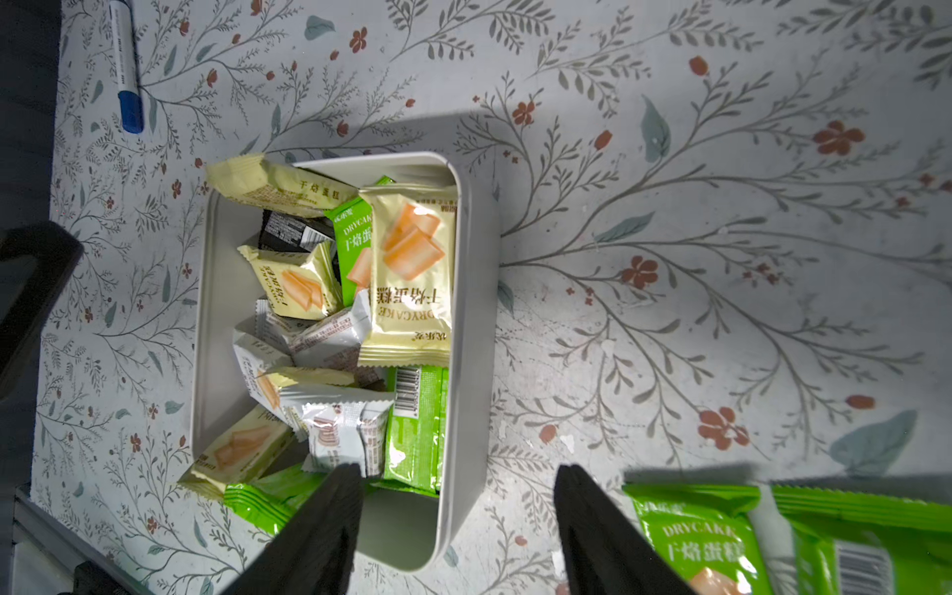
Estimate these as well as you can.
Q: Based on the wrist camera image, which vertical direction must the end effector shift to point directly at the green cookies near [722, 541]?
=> down
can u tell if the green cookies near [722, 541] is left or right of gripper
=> right
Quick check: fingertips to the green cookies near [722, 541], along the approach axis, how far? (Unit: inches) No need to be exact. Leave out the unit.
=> 1
